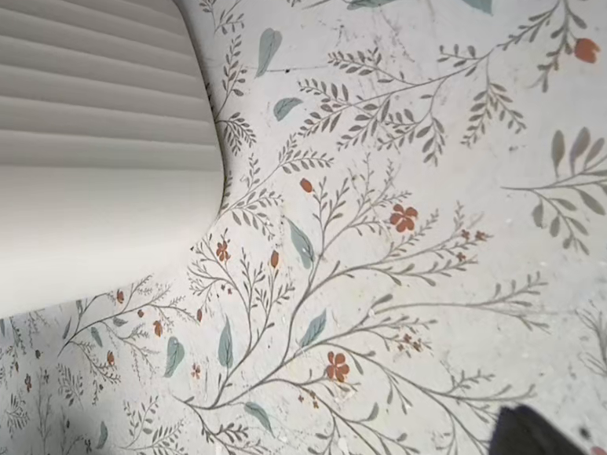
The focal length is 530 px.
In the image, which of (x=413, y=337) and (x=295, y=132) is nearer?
(x=413, y=337)

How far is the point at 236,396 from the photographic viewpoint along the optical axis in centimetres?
36.6

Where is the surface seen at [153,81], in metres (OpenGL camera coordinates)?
(-0.095, 0.086, -0.314)

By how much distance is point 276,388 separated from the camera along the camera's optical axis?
0.344m

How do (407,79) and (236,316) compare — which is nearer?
(407,79)

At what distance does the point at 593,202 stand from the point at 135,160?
0.221 metres

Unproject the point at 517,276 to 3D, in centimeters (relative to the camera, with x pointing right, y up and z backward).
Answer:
(9.1, -1.8, -25.0)

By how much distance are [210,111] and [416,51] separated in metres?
0.148

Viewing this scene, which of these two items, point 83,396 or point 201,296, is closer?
point 201,296

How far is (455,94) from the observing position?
10.16 inches

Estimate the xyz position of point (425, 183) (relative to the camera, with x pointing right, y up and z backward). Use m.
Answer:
(0.059, 0.022, -0.272)

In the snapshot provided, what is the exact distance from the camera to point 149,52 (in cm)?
32.1

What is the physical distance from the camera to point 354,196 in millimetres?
298

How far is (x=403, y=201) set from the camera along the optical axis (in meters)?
0.280

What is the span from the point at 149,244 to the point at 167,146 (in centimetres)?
5.9

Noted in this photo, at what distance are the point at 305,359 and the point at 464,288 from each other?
0.107 metres

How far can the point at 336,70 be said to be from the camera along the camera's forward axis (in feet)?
0.976

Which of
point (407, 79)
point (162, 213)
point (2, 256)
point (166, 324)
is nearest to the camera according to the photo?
point (2, 256)

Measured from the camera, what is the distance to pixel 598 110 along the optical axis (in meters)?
0.224

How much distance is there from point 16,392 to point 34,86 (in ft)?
1.474

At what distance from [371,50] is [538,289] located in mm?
134

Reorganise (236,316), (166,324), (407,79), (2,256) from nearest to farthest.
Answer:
1. (2,256)
2. (407,79)
3. (236,316)
4. (166,324)

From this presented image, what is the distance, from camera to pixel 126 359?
447 millimetres
